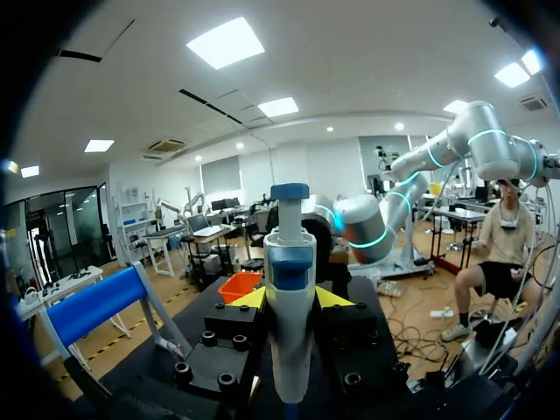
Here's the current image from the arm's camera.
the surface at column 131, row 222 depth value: 10.6 feet
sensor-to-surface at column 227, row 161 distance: 18.0 feet
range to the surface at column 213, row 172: 18.5 feet
